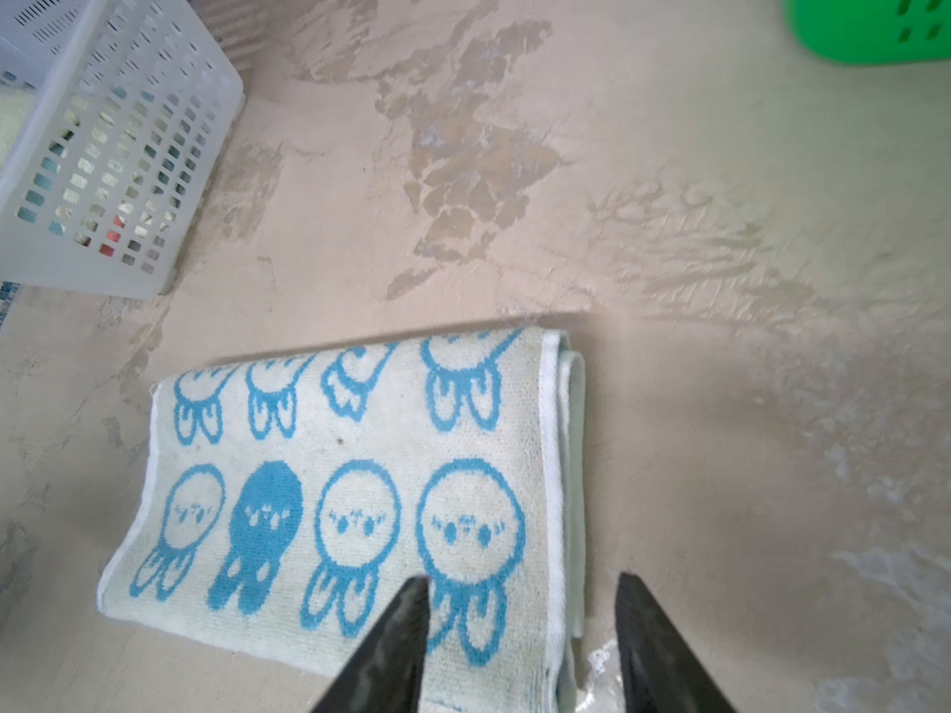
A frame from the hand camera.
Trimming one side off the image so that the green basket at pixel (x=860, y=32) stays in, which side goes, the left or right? left
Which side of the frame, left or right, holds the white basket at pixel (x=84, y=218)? left
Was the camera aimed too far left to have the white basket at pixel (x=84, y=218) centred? no
